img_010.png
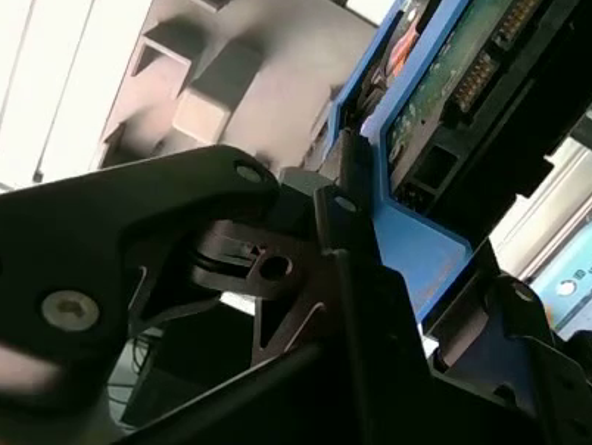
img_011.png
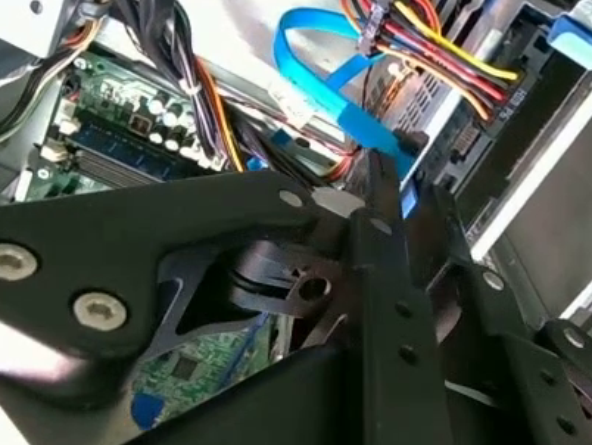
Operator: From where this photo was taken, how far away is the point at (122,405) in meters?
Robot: Around 0.08 m
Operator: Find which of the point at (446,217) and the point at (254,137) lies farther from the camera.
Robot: The point at (254,137)
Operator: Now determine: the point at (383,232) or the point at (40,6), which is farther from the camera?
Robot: The point at (40,6)
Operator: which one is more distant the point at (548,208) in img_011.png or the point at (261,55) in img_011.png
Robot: The point at (261,55) in img_011.png
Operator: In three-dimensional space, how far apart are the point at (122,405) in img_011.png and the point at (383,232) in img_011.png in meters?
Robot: Around 0.06 m
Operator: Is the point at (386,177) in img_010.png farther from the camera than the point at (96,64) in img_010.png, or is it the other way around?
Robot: The point at (96,64) in img_010.png
